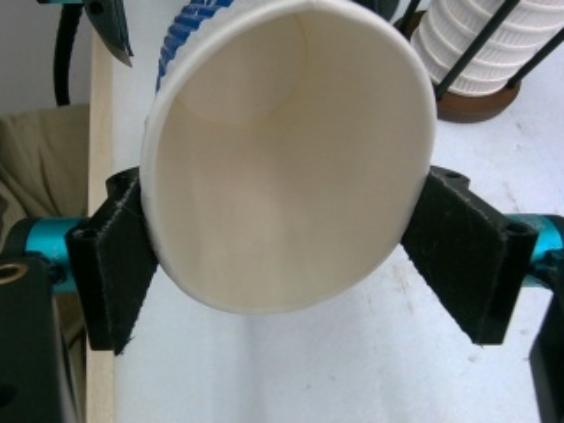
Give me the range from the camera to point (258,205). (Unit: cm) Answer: 14.2 cm.
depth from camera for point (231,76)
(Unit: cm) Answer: 14.4 cm.
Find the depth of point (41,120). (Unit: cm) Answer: 33.3 cm.
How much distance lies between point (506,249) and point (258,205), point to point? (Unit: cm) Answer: 8.3 cm.
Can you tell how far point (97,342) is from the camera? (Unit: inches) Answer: 3.0 in.
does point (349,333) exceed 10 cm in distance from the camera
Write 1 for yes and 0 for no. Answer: 1
